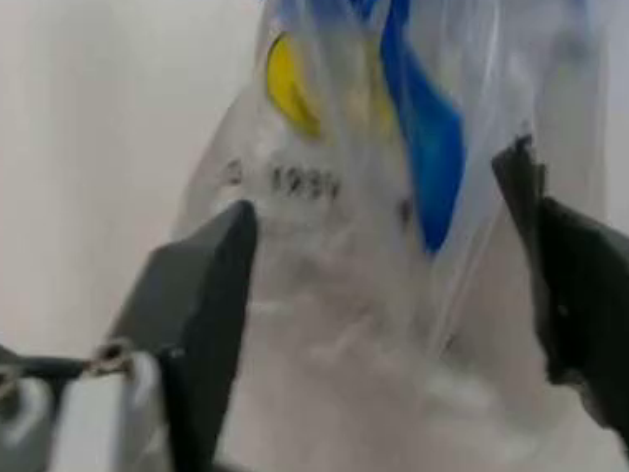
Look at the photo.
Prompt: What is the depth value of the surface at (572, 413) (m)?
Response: 0.371 metres

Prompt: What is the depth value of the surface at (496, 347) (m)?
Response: 0.370 metres

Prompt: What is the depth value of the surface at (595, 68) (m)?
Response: 0.300 metres

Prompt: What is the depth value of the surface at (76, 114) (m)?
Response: 0.520 metres

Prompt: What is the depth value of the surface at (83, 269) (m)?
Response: 0.583 metres

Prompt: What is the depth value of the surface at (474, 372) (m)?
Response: 0.390 metres

